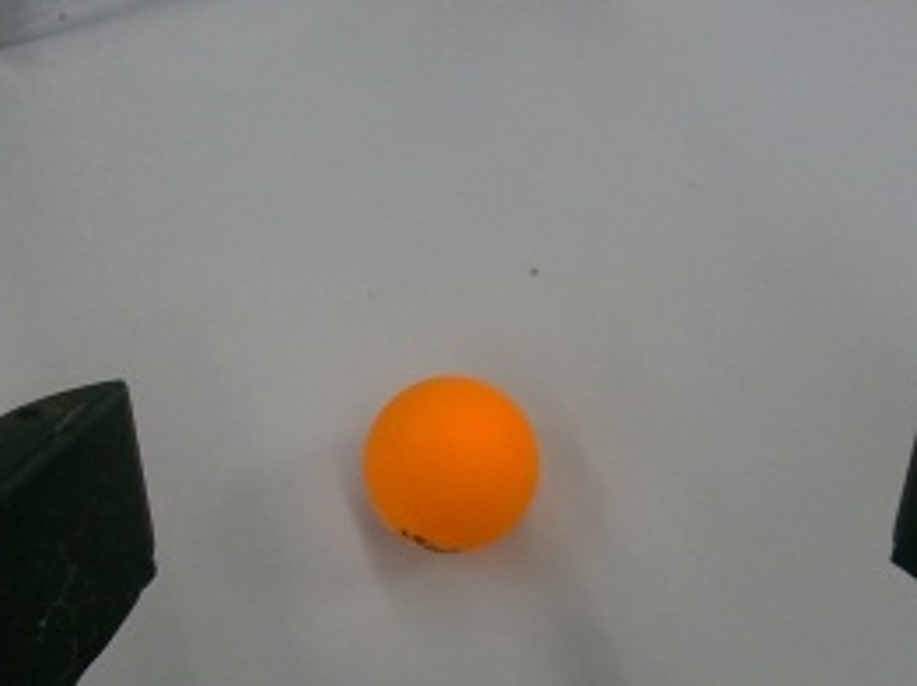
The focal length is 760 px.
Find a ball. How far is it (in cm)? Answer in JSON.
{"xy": [453, 467], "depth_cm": 15.7}
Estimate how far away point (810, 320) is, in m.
0.212
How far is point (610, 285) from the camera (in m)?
0.215
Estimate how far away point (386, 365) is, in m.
0.203
